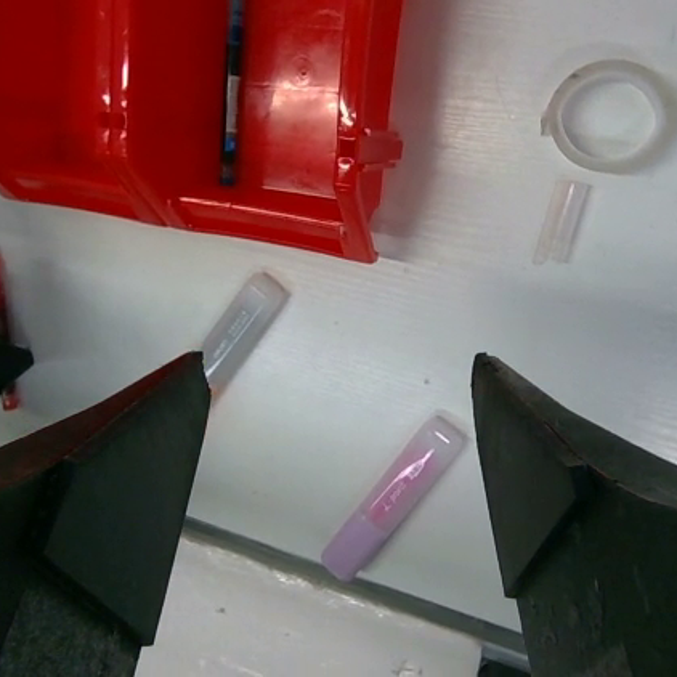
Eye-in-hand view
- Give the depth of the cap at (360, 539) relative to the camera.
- 36.6 centimetres, roughly.
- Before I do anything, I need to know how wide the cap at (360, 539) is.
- roughly 2.5 centimetres
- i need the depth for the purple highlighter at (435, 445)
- The camera is 34.7 centimetres from the purple highlighter at (435, 445).
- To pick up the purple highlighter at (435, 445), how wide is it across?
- About 2.4 centimetres across.
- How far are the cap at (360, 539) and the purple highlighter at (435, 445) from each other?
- Looks like 7.6 centimetres.
